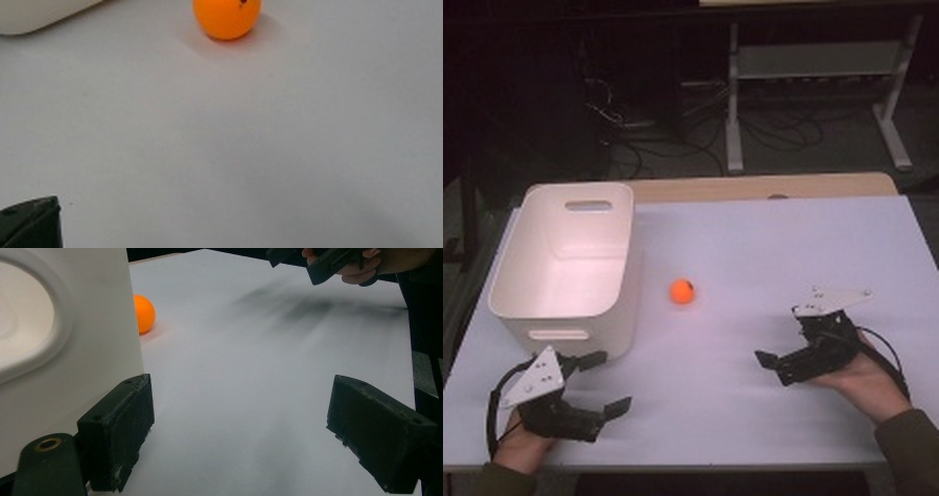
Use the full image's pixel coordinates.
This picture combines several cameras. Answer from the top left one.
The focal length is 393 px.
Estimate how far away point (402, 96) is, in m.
0.203
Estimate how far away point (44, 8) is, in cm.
24.5
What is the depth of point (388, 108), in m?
0.198
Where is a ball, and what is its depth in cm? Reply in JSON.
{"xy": [226, 0], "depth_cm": 21.5}
